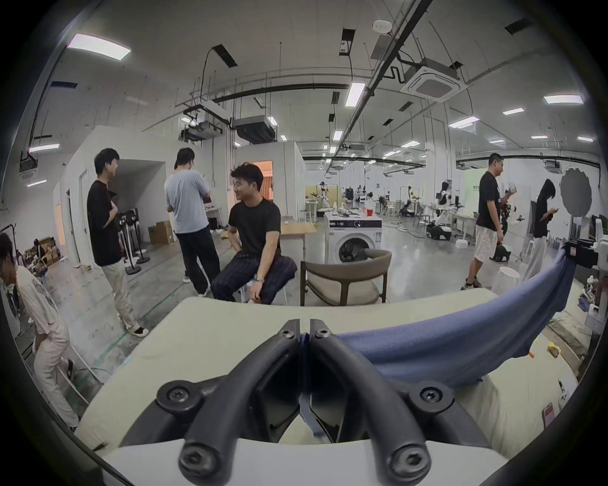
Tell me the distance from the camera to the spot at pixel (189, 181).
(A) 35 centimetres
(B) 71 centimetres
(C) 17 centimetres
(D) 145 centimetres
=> (D) 145 centimetres
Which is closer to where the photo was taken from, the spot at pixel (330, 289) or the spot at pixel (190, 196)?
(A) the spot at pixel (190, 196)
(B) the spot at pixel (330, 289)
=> (B) the spot at pixel (330, 289)
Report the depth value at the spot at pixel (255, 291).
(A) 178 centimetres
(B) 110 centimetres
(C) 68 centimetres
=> (B) 110 centimetres
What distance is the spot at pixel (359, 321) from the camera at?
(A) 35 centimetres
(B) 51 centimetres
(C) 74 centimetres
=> (C) 74 centimetres
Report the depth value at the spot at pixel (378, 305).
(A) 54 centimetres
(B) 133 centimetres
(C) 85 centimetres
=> (C) 85 centimetres
